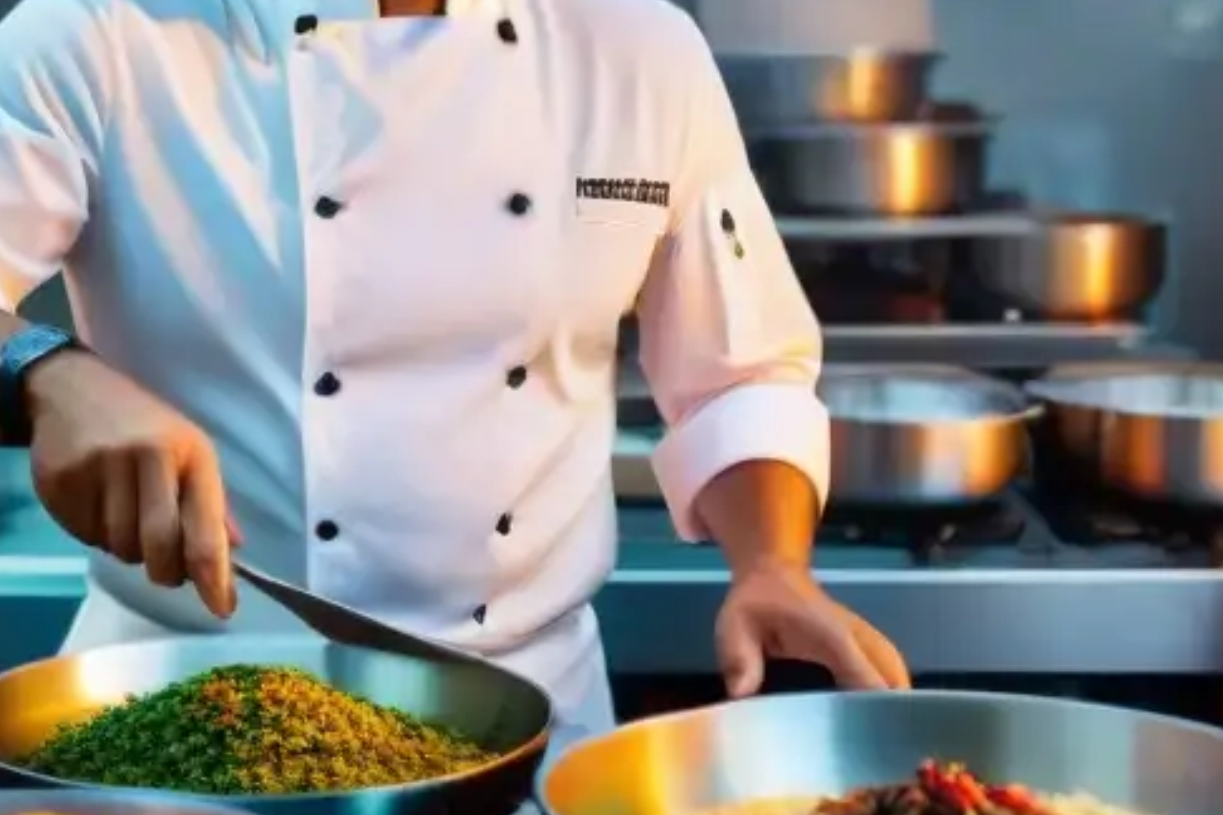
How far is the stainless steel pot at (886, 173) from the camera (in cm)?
356.4
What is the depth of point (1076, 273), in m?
3.43
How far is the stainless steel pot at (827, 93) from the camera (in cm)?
369.1
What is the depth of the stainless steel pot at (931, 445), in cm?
276.0
